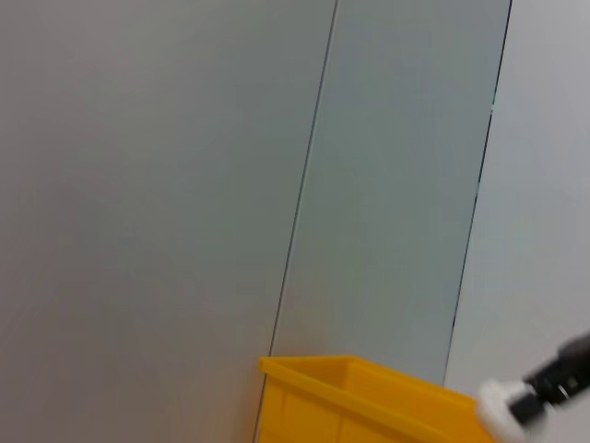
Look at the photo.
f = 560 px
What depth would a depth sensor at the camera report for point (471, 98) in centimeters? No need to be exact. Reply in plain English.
The camera sees point (471, 98) at a depth of 79cm.
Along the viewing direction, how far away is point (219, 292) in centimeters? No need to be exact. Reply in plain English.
In camera coordinates, point (219, 292) has a depth of 47cm.
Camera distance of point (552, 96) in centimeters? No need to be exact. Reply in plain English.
Seen from the camera, point (552, 96) lies at a depth of 81cm.
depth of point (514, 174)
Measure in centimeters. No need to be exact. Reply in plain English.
The range from the camera to point (514, 174) is 82cm.
